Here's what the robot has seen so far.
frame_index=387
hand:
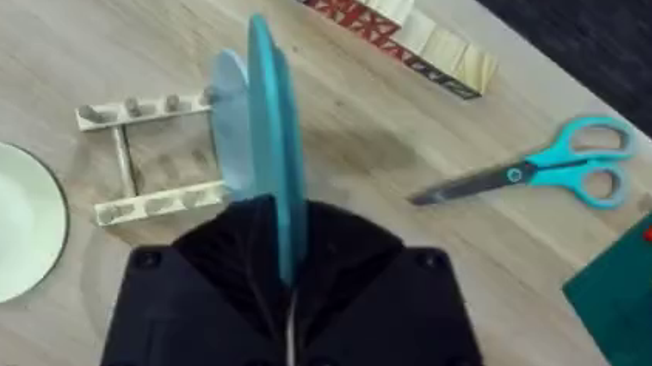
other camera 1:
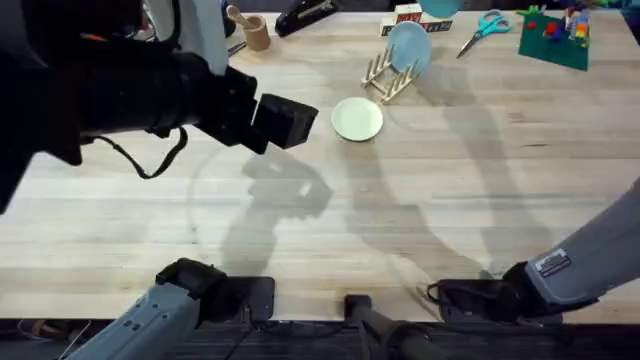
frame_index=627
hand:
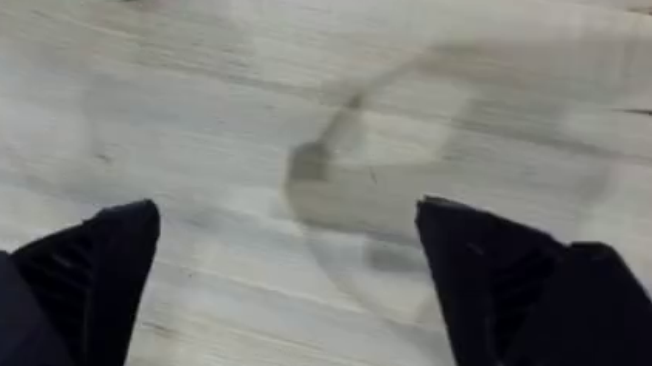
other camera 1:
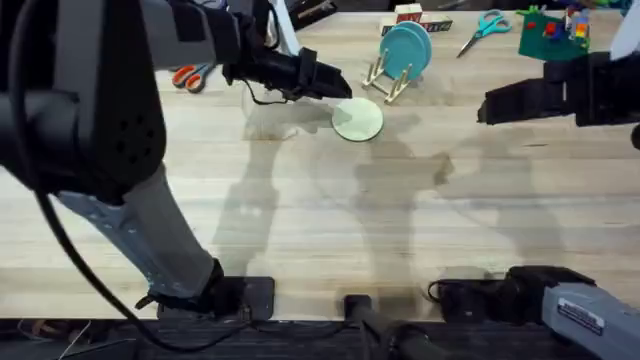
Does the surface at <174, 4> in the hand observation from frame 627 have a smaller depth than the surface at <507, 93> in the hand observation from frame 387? yes
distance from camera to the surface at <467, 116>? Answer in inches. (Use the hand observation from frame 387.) 18.7 in
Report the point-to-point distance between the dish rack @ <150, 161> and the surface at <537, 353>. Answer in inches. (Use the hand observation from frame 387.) 14.1 in
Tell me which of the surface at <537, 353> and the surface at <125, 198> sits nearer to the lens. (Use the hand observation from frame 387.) the surface at <125, 198>
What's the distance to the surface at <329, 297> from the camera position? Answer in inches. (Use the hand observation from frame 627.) 16.5 in
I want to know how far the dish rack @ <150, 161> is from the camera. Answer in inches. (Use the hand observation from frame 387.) 16.0 in
